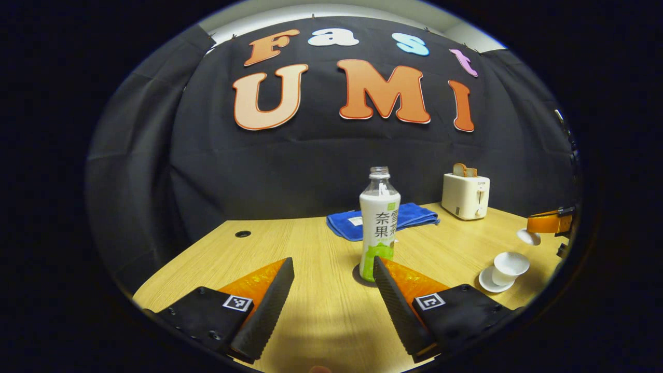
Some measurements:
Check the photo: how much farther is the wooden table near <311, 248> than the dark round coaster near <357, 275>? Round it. Approximately 0.12 meters
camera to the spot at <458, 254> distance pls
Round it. Approximately 0.26 meters
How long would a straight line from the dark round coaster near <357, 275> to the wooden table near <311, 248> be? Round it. Approximately 0.16 meters
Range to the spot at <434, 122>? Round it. Approximately 0.54 meters
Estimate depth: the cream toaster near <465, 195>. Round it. Approximately 0.42 meters
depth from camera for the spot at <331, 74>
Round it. Approximately 0.48 meters
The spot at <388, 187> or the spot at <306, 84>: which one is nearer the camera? The spot at <388, 187>
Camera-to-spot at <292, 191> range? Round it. Approximately 0.58 meters
